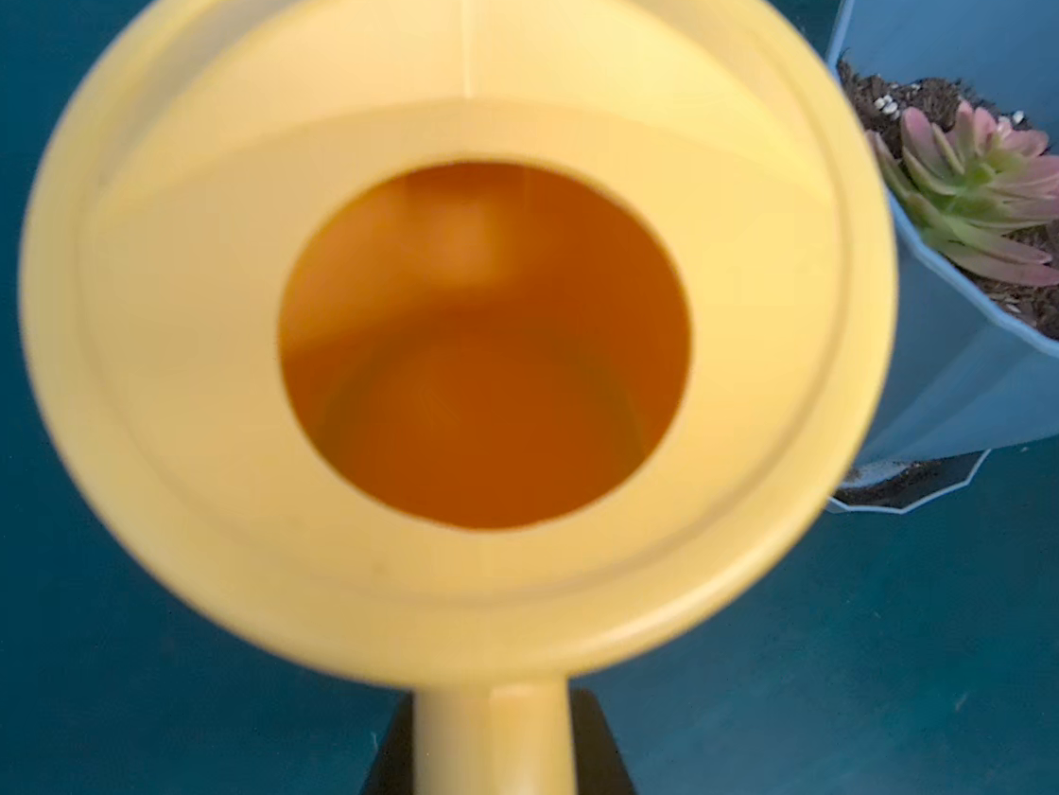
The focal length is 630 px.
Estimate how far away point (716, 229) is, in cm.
6.4
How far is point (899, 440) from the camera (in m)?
0.198
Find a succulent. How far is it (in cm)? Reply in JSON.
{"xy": [979, 180], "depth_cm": 18.1}
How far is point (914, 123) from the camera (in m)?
0.199
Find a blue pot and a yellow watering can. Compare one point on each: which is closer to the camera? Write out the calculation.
Blue pot: at (1004, 18), depth: about 20.5 cm
Yellow watering can: at (563, 151), depth: about 6.5 cm
Comparison: 6.5 < 20.5
Answer: yellow watering can
